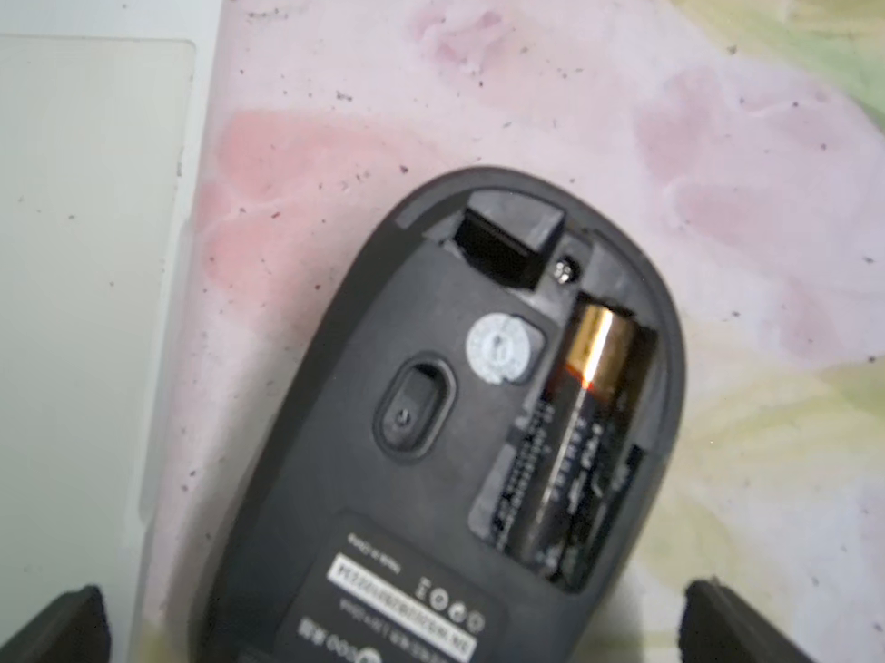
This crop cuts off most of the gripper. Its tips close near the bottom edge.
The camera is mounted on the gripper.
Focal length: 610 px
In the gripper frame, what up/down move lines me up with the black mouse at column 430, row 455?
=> up: 2.6 cm
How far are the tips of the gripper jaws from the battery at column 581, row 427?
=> 4.1 cm
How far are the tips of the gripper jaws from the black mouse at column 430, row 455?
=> 2.7 cm
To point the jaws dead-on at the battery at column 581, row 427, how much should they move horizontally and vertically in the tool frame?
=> right: 2.8 cm / up: 2.7 cm
